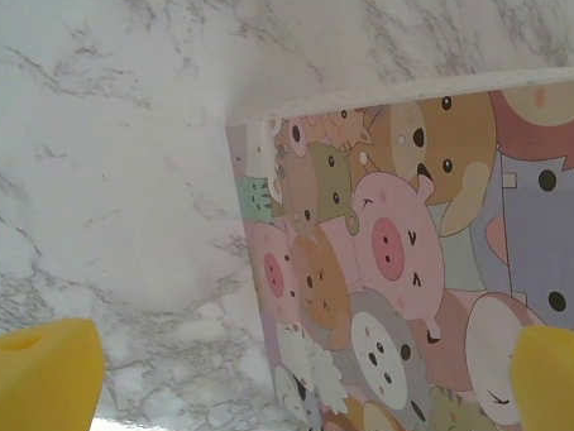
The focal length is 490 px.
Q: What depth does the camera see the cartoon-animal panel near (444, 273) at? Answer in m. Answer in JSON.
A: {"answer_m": 0.185}
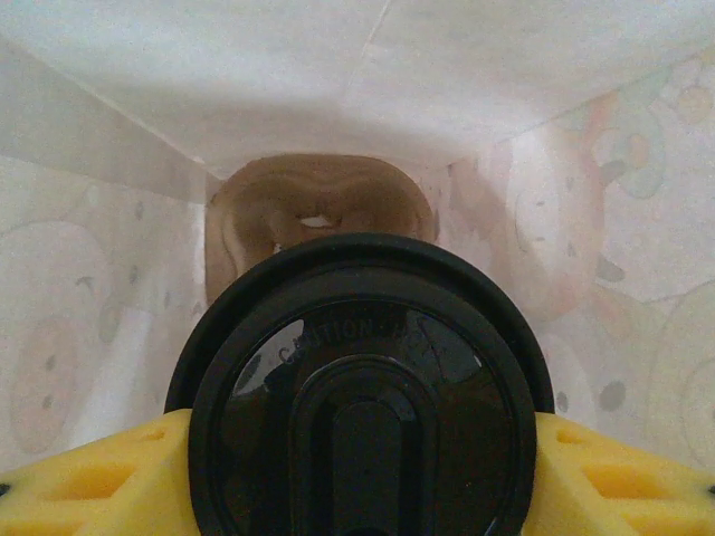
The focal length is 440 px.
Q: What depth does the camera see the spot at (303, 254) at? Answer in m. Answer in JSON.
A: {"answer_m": 0.095}
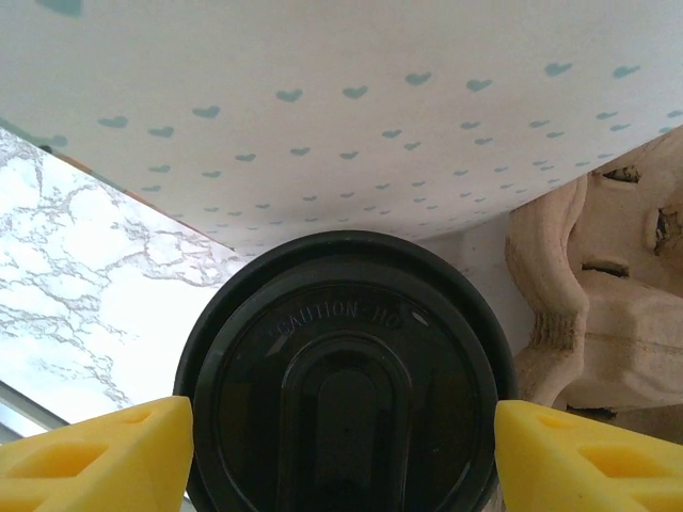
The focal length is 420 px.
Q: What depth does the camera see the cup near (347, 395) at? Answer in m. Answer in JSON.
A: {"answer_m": 0.094}
